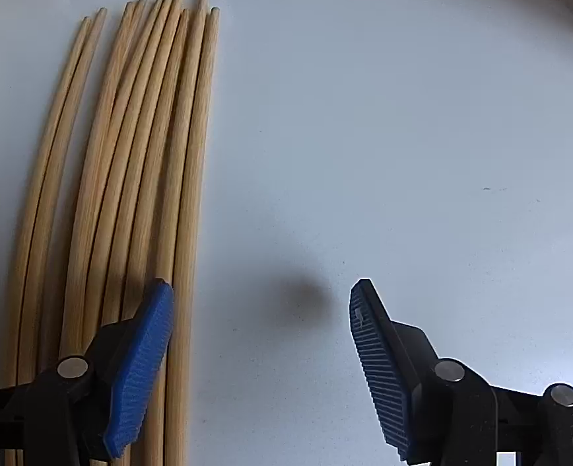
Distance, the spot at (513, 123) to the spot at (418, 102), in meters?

Estimated: 0.05 meters.

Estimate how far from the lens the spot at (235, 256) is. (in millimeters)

That's 142 millimeters.

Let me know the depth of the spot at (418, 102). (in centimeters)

Around 16 centimeters.

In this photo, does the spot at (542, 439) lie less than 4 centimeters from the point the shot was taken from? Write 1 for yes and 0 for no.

0

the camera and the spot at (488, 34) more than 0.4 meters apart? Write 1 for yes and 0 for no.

0

